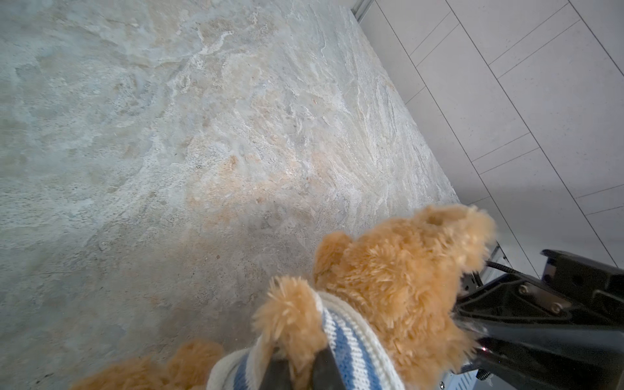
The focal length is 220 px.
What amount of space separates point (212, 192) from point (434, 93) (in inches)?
26.08

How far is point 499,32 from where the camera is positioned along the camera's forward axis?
496mm

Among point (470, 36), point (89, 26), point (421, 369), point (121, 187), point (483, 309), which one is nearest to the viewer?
point (421, 369)

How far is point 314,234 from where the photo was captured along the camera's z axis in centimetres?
32.3

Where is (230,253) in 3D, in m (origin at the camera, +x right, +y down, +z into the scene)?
(-0.083, 0.051, 0.257)

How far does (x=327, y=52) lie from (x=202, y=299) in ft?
1.788

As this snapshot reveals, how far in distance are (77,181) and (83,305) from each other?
0.361 ft

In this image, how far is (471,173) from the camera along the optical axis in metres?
0.604

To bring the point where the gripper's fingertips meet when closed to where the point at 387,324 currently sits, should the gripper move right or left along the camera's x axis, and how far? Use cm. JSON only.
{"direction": "right", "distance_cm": 4.9}

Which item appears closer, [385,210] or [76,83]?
[76,83]

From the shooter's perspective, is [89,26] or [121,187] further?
[89,26]

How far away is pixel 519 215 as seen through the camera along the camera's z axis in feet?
1.824

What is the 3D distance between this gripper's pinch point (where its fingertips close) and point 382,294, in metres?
0.058

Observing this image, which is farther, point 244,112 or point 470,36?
point 470,36

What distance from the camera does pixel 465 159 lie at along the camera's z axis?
0.605 m

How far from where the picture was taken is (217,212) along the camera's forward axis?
26.6cm

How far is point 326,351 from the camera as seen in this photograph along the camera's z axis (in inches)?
2.90

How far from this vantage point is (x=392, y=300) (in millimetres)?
124

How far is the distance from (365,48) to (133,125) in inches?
24.67

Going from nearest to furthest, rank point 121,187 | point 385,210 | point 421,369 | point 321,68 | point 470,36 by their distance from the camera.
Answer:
1. point 421,369
2. point 121,187
3. point 385,210
4. point 321,68
5. point 470,36

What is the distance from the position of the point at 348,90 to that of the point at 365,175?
210 mm

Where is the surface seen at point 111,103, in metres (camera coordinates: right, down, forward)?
(-0.218, -0.112, 0.250)

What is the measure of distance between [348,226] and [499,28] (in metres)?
0.570

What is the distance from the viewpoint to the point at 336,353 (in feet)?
0.252

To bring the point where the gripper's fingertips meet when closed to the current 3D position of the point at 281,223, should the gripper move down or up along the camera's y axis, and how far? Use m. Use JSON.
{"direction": "up", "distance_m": 0.030}

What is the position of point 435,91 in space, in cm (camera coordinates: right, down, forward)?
(38.1, -30.6, 61.3)

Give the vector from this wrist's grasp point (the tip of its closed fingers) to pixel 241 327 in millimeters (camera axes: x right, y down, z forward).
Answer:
(-63, 70, 143)
